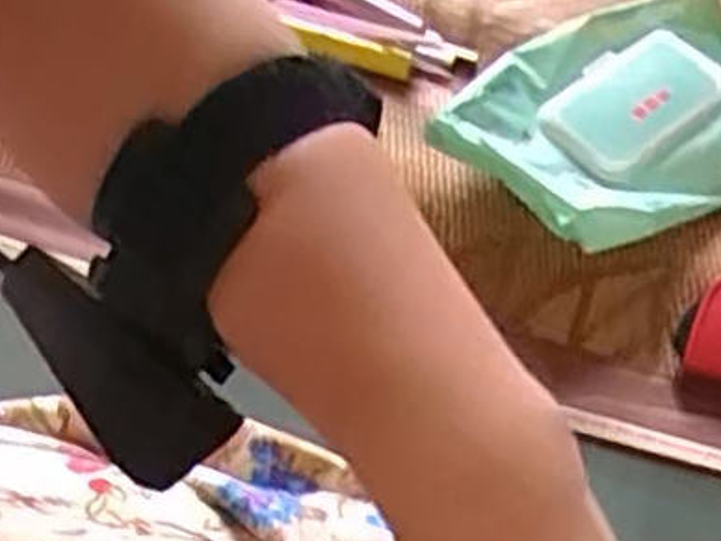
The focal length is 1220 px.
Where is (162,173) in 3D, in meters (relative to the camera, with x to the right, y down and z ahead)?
(-0.048, -0.023, 0.296)

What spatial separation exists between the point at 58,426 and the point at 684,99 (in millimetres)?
362

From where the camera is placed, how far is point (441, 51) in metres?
0.719

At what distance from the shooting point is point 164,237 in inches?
11.88

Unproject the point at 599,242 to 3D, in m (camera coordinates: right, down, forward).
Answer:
(0.117, -0.014, 0.598)

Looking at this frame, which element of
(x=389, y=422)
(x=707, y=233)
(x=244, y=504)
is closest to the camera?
(x=389, y=422)

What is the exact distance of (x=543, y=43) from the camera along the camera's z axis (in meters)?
0.680

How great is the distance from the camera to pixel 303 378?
28.2cm

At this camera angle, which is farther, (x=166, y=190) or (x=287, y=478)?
(x=287, y=478)

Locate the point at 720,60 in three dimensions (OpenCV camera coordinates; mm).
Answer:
(197, -115, 675)

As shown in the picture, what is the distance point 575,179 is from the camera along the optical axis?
63.4cm

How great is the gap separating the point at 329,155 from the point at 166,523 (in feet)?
0.856

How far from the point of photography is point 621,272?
62.1 cm

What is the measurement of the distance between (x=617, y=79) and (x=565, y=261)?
0.108 metres

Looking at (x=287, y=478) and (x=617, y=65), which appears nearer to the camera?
(x=287, y=478)

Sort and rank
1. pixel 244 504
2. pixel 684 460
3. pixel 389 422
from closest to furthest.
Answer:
1. pixel 389 422
2. pixel 244 504
3. pixel 684 460

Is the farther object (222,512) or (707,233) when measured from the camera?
(707,233)

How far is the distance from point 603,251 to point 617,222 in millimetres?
21

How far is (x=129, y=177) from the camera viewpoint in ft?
0.980

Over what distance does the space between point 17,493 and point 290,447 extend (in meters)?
0.120

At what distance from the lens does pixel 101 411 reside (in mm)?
311

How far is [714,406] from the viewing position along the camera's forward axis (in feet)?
1.893

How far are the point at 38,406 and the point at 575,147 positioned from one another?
0.995ft
